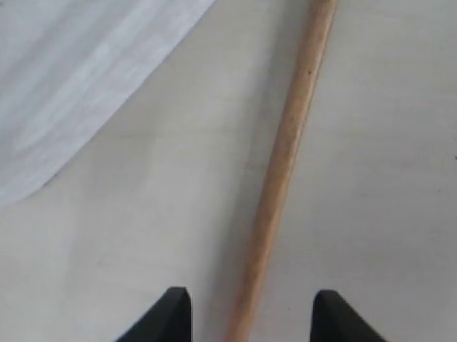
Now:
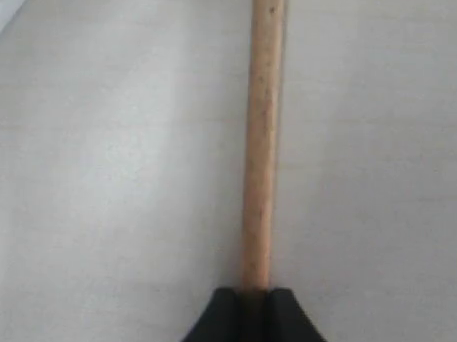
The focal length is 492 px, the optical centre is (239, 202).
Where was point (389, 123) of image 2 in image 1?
[341, 153]
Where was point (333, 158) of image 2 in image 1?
[301, 177]
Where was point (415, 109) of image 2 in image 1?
[359, 144]
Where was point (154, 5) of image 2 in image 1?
[177, 69]
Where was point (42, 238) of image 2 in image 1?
[88, 233]
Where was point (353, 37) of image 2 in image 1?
[315, 93]
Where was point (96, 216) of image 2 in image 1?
[128, 217]
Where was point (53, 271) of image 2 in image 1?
[94, 258]
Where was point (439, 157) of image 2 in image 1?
[377, 178]
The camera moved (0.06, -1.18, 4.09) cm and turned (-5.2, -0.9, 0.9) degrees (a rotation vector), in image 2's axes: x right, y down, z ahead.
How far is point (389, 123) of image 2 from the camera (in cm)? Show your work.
Match in image 1: (341, 153)
Lens distortion: small
Corrected for the turn = (341, 153) rotated by (5.2, 0.9, -0.9) degrees = (349, 105)
Parallax in x = 349 - 389 = -40 px
Pixels from centre = 349 - 239 = 110 px
Depth = (focal length * move right - pixels from centre * move ahead) / parallax = (492 * 0.06 - 110 * 4.09) / (-40) = (29.52 - 449.9) / (-40) = -420.38 / (-40) = 10.5 cm
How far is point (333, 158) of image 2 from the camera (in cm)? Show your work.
Match in image 1: (301, 177)
Lens distortion: small
Corrected for the turn = (301, 177) rotated by (5.2, 0.9, -0.9) degrees = (309, 131)
Parallax in y = 131 - 158 = -27 px
Pixels from centre = 131 - 202 = -71 px
Depth = (focal length * move down - pixels from centre * move ahead) / parallax = (492 * (-1.18) - (-71) * 4.09) / (-27) = (-580.56 - (-290.39)) / (-27) = -290.17 / (-27) = 10.7 cm
